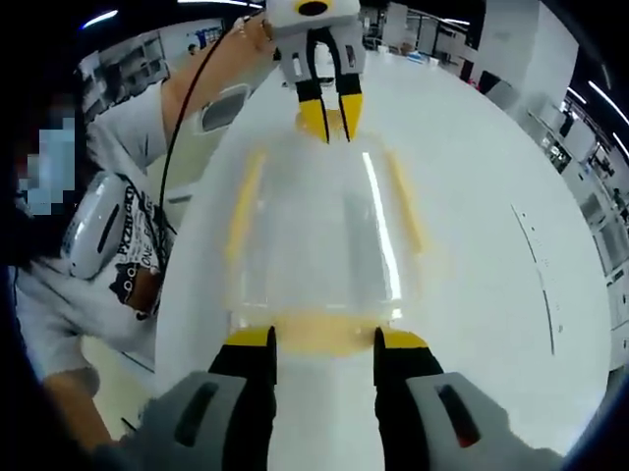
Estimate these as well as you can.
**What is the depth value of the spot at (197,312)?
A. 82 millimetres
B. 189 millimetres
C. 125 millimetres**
B

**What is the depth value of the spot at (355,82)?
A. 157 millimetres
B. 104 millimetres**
A

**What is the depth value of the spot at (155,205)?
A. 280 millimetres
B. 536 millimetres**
A

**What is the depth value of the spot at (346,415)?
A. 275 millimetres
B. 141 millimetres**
B

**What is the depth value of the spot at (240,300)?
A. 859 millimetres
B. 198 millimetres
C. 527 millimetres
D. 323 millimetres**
B

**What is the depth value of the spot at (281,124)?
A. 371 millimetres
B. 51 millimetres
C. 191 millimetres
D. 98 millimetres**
A

